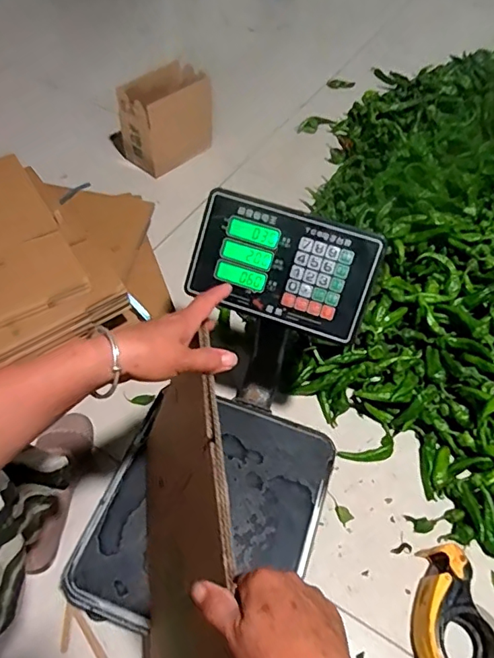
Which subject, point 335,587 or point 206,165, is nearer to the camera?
point 335,587

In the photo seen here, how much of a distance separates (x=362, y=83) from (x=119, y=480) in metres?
1.398

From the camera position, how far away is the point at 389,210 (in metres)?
1.033

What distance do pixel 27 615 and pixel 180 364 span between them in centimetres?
50.1

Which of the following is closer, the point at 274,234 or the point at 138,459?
the point at 274,234

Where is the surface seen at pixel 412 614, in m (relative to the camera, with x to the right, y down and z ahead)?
(0.238, 0.411, 0.730)

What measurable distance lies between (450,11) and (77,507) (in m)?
2.067

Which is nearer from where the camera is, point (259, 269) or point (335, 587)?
point (259, 269)

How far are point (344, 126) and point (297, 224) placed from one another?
87.2 centimetres

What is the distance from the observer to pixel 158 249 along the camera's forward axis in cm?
113.1

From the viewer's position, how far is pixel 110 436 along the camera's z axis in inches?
33.89

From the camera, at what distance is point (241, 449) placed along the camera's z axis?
0.778 metres

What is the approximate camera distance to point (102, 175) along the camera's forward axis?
1.234m

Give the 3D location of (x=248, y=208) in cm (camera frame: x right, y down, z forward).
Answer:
(0.2, -15.7, 66.3)

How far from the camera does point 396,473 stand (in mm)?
857

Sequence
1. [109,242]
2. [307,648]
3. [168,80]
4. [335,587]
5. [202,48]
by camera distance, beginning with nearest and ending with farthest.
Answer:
1. [307,648]
2. [335,587]
3. [109,242]
4. [168,80]
5. [202,48]

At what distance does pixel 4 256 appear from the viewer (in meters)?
0.830

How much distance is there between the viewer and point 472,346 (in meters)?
0.861

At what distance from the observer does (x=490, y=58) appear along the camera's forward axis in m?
1.304

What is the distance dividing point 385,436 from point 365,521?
15.6 cm

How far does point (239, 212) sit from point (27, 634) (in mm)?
636

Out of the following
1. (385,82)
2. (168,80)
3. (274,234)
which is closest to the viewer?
(274,234)

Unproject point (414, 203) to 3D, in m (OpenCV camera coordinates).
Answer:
(0.333, -0.250, 1.009)
